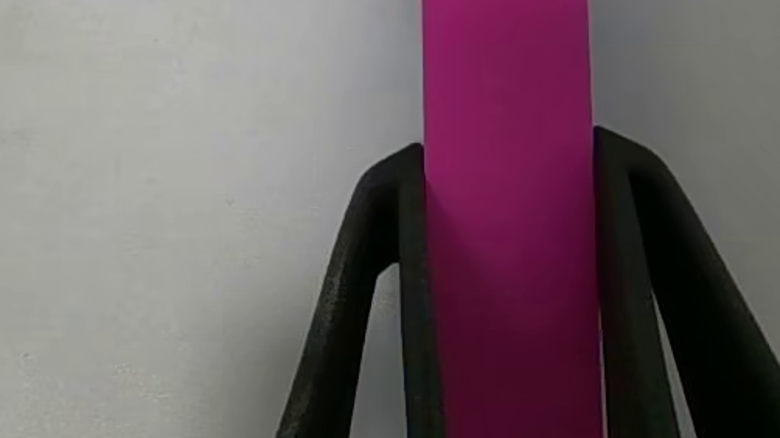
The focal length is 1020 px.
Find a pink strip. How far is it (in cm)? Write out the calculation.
Position in the image: (504, 34)
Edges: (427, 201), (592, 196)
Size in the image = √((592 − 427)² + (201 − 196)²) = 165 px
Real size ≈ 1.9 cm
Distance = focal length × real size ÷ size in the image = 1020 × 1.9 ÷ 165 = 11.7 cm
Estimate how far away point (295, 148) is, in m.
0.14
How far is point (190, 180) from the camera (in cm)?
13.9
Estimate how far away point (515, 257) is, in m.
0.12
